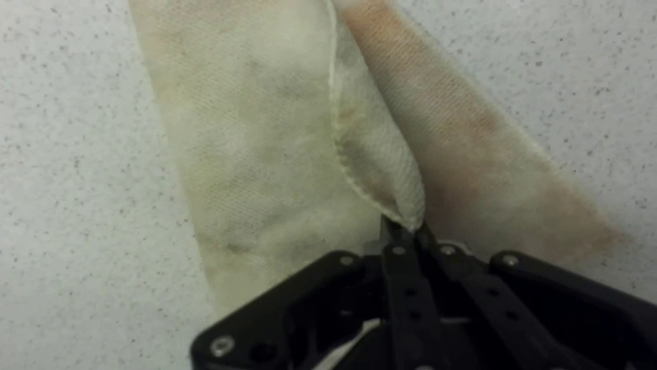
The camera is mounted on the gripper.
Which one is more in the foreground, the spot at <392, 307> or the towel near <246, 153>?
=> the spot at <392, 307>
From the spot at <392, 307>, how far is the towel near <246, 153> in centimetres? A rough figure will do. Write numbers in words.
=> twelve centimetres
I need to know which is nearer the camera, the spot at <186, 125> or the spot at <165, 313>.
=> the spot at <186, 125>
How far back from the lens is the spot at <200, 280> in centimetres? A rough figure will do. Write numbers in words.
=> twenty-one centimetres
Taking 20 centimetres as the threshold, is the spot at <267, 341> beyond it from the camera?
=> no
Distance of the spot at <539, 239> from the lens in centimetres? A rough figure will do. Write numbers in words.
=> nineteen centimetres
